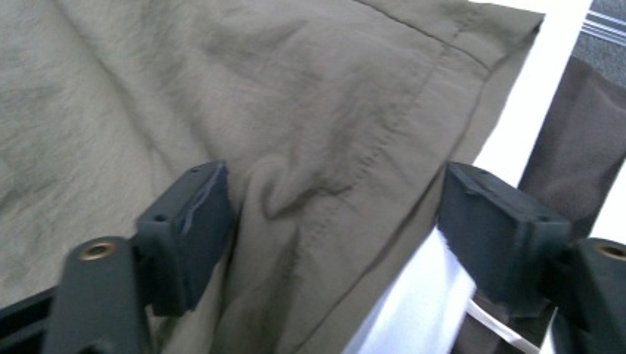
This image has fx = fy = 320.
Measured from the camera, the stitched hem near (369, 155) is 11.5 cm away.
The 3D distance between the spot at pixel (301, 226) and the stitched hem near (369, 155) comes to 3.5 cm.
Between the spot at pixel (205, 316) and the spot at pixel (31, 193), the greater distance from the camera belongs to the spot at pixel (31, 193).
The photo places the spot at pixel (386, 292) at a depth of 10.3 cm.
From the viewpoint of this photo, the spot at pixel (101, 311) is 5.1 cm away.
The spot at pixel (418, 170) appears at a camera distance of 11.4 cm.
